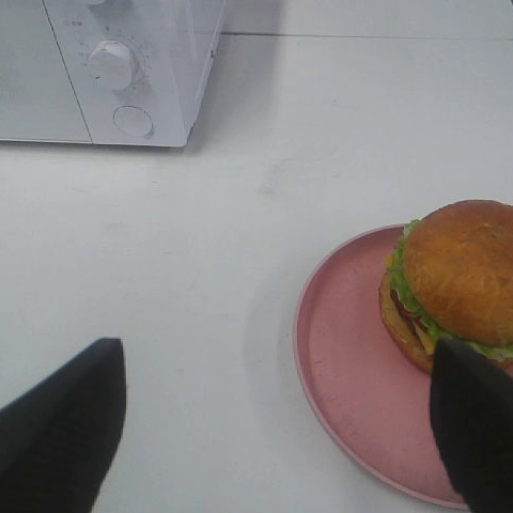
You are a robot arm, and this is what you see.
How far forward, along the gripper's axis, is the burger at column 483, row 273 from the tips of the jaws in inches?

6.9in.

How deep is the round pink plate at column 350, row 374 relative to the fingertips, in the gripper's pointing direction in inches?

8.2in.

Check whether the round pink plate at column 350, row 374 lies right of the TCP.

Yes.

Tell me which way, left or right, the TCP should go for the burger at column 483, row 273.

Right.

